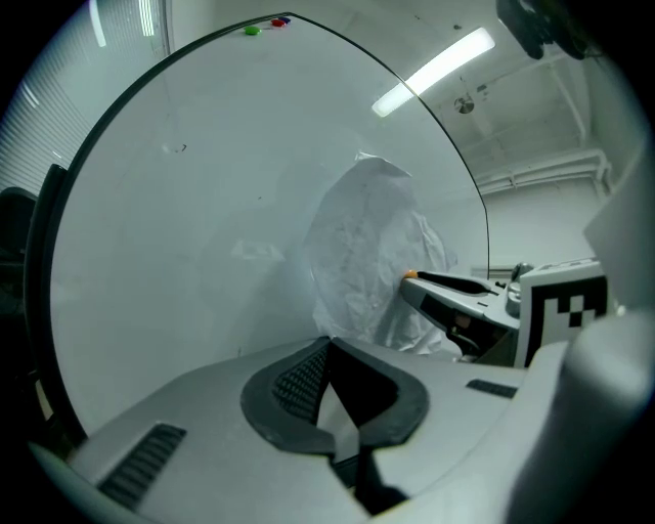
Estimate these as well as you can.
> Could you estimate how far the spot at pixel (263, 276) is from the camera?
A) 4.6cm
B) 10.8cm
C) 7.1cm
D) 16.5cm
B
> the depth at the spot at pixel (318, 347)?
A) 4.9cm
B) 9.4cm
B
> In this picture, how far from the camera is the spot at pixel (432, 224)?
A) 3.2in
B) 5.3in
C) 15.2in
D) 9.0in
D
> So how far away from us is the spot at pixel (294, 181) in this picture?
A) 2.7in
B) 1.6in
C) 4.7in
C
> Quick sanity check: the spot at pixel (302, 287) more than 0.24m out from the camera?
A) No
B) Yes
A
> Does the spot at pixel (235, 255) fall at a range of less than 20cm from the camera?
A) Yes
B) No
A
